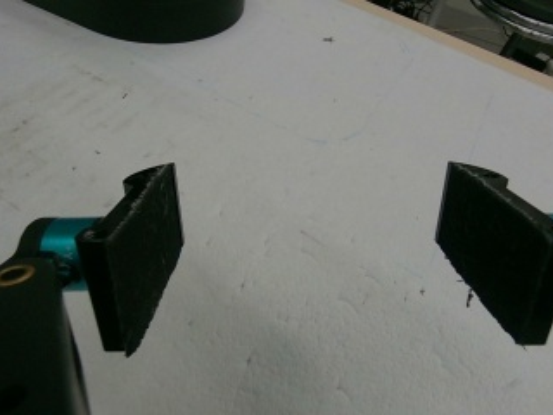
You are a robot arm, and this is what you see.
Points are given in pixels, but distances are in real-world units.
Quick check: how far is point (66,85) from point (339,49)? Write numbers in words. twenty-one centimetres
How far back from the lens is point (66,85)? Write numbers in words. twenty-four centimetres
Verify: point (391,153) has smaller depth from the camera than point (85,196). nope
